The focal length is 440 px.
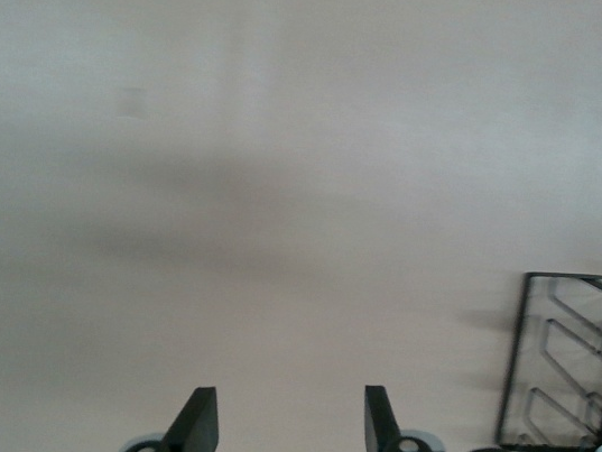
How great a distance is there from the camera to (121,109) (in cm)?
45.5

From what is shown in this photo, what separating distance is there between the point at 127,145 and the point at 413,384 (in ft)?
1.37

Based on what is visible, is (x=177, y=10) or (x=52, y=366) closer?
(x=177, y=10)

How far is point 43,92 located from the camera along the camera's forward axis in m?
0.46

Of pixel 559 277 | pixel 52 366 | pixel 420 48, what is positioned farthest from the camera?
pixel 52 366

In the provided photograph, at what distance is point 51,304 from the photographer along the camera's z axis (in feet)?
1.64

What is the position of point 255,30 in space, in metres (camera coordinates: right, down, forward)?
(-0.045, -0.192, 0.436)

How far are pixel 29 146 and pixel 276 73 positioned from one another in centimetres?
26.9

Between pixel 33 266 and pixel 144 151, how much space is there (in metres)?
0.18

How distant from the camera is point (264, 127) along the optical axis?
0.45 m

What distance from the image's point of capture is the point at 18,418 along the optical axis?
20.91 inches

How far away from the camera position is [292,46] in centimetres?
43.7

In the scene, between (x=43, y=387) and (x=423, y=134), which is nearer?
(x=423, y=134)

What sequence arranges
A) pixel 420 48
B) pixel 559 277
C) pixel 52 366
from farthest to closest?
pixel 52 366 > pixel 559 277 > pixel 420 48

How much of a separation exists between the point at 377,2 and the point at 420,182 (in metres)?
0.18

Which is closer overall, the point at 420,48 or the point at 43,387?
the point at 420,48

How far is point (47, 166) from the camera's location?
47.0cm

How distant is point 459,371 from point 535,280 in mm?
137

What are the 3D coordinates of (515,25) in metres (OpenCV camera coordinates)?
(0.211, -0.198, 0.424)

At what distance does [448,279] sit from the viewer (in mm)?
478

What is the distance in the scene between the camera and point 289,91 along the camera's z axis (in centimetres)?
44.5

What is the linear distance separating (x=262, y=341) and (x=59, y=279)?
238 millimetres

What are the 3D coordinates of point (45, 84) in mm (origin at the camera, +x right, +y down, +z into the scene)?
(-258, -143, 453)
